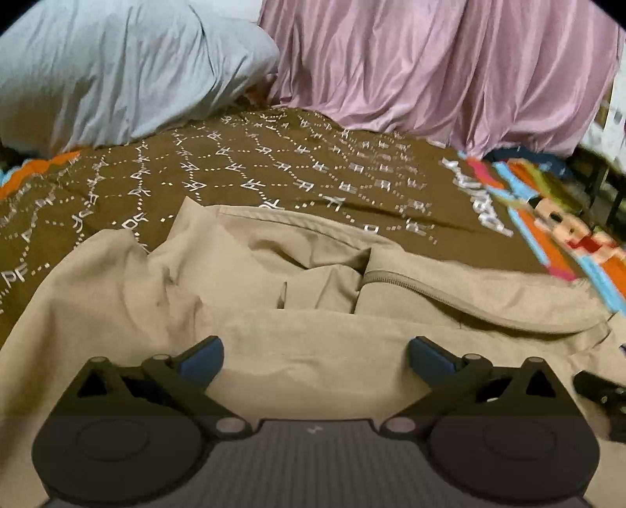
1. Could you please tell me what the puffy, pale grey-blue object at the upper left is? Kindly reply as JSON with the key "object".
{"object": "pillow"}
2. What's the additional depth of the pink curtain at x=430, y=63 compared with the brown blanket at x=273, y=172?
~41 cm
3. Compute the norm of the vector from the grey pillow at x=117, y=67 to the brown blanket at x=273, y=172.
~40 cm
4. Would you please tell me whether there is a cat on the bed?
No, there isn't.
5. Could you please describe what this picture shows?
A two-fingered gripper is positioned over a tan garment lying on a brown patterned bedspread, with a pale pillow and a shiny pink curtain behind it.
